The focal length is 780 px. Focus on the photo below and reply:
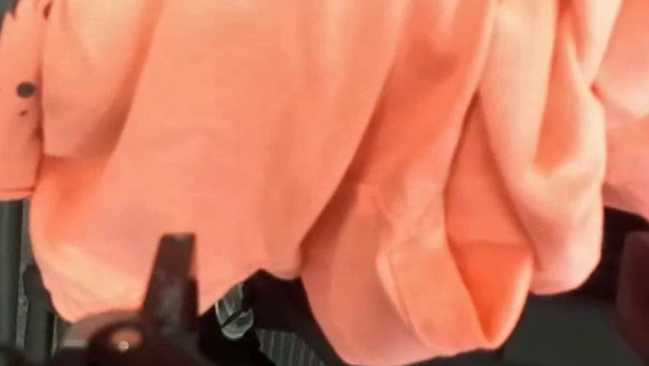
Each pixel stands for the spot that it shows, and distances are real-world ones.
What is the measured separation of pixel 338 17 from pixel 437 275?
6.9 centimetres

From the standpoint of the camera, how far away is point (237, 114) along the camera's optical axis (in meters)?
0.182

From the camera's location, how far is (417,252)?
19.4cm

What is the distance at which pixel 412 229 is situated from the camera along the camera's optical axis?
0.192m

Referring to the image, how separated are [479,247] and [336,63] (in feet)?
0.198

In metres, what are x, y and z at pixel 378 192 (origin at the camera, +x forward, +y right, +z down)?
(0.191, 0.013, 0.002)

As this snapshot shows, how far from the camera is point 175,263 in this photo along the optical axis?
5.46 inches

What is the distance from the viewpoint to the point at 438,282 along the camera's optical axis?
195 mm

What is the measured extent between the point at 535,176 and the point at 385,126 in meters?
0.035

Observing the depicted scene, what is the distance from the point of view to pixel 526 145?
0.175 metres

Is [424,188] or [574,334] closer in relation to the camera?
[424,188]

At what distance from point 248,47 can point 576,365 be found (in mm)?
215

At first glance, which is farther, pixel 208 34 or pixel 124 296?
pixel 124 296

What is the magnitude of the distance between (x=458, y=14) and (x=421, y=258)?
0.202ft

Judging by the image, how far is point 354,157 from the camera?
18.9 cm

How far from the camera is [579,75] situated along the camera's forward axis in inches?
6.71

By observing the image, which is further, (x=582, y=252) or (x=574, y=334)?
(x=574, y=334)

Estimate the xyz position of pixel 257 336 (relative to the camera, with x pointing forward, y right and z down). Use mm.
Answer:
(499, -43, 98)

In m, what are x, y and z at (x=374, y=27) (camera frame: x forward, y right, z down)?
(0.165, 0.010, -0.033)

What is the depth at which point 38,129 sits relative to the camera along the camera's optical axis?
0.203m

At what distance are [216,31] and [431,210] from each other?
0.066 metres

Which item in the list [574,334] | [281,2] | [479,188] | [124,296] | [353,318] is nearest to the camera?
[281,2]

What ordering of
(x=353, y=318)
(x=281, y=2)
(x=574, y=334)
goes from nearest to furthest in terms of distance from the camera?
(x=281, y=2)
(x=353, y=318)
(x=574, y=334)
